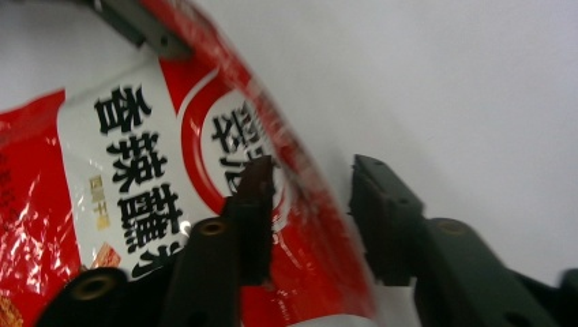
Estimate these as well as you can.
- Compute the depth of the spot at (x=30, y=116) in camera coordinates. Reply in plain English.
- Along the camera's viewing axis, the spot at (x=30, y=116) is 0.156 metres out.
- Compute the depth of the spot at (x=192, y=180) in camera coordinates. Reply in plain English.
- Along the camera's viewing axis, the spot at (x=192, y=180) is 0.135 metres out.
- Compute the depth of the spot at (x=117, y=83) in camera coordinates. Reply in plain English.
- Along the camera's viewing axis, the spot at (x=117, y=83) is 0.153 metres out.
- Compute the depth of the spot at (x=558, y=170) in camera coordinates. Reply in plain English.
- Along the camera's viewing axis, the spot at (x=558, y=170) is 0.113 metres out.
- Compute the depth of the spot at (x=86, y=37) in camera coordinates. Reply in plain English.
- Along the camera's viewing axis, the spot at (x=86, y=37) is 0.177 metres out.
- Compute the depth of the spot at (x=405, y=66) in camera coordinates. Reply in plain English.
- Along the camera's viewing axis, the spot at (x=405, y=66) is 0.134 metres out.
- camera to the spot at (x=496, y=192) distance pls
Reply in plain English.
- Along the camera's viewing axis, the spot at (x=496, y=192) is 0.116 metres out.
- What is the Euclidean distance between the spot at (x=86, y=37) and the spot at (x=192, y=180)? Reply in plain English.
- The distance of the spot at (x=86, y=37) from the spot at (x=192, y=180) is about 0.122 metres.
